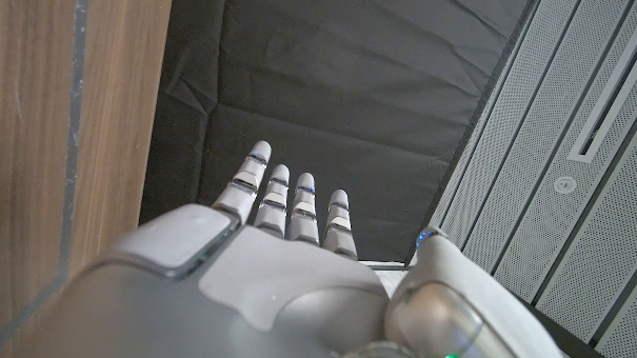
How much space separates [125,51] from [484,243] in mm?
1572

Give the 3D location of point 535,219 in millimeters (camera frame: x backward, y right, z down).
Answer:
(-1083, 1025, 179)

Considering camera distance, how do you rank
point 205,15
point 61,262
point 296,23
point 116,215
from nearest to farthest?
point 61,262
point 116,215
point 205,15
point 296,23

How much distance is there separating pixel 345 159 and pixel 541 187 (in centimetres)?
107.7

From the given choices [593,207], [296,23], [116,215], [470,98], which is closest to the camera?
[116,215]

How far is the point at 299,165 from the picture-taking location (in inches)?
24.42

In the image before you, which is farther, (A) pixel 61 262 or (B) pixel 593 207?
(B) pixel 593 207

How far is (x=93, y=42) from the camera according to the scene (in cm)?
24.6

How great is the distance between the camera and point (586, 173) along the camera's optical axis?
3.174 ft

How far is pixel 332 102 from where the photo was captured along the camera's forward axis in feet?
1.93

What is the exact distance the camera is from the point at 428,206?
32.27 inches

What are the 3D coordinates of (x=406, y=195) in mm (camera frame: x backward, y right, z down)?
(-772, 295, 51)

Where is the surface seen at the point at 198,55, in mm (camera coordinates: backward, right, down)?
(-477, -238, -226)

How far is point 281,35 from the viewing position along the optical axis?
0.51 m

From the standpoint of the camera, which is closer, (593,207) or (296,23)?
(296,23)

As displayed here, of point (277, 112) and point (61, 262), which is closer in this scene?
point (61, 262)

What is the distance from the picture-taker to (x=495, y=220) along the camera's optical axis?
1.24m

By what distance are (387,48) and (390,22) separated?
0.05 metres

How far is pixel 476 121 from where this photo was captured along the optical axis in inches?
29.61

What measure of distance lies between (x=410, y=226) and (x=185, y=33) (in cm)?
80.3

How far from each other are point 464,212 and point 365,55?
121.4 cm

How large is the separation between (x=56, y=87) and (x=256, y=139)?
36.3cm

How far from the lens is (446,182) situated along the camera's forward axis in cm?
80.3
